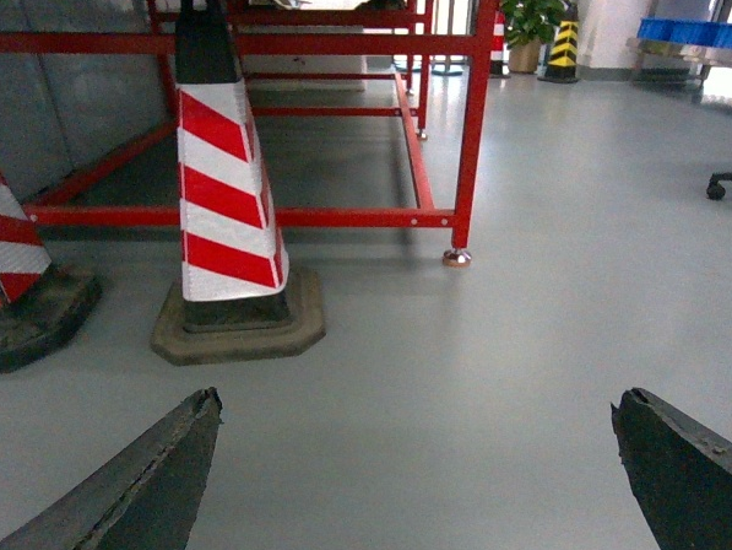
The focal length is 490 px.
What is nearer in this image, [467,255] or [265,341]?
[265,341]

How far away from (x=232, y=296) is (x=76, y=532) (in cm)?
97.5

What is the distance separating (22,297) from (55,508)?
46.39 inches

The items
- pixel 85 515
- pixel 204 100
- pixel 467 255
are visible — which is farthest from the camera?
pixel 467 255

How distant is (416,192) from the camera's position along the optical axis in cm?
148.0

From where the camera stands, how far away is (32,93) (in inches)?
61.50

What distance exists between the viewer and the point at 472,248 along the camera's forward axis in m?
1.449

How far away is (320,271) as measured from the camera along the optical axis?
1.316 meters

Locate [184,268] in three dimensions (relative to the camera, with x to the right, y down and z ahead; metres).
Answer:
(-0.363, -0.013, 0.985)

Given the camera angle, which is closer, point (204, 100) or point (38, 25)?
point (204, 100)

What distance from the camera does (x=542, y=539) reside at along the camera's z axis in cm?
66.7

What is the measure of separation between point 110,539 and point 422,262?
1317 millimetres

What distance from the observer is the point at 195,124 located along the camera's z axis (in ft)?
2.902

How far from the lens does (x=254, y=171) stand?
3.086ft

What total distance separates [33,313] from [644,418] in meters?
1.201

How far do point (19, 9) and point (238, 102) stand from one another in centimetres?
114.5

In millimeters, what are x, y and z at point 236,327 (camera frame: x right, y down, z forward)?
(-273, 110, 1030)

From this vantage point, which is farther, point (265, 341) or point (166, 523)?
point (265, 341)

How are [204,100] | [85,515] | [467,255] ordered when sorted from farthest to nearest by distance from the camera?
[467,255] > [204,100] > [85,515]

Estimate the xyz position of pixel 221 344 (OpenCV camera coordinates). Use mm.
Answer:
(-293, 141, 993)

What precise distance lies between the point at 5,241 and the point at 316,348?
2.172ft

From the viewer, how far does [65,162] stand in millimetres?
1712

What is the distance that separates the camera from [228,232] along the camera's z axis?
96.3 centimetres
